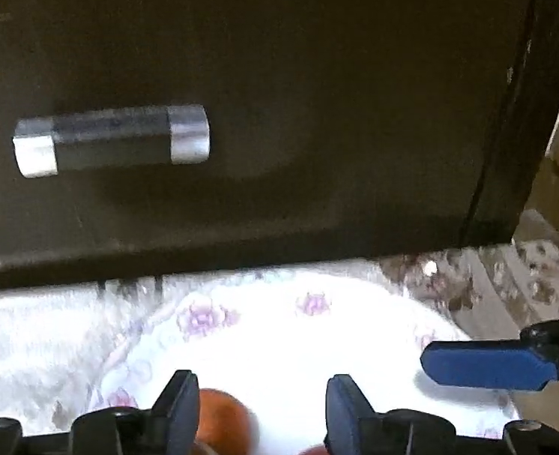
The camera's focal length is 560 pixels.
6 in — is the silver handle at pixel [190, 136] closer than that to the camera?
No
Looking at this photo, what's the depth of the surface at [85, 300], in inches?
Estimated at 11.2 in.
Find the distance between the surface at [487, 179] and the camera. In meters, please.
Depth: 0.340 m.
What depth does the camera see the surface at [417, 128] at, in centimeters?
The depth is 30.3 cm.
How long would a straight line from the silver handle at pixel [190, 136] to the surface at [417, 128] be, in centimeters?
It's about 13.0 cm.
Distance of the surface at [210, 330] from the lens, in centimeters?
It's 25.9 cm away.
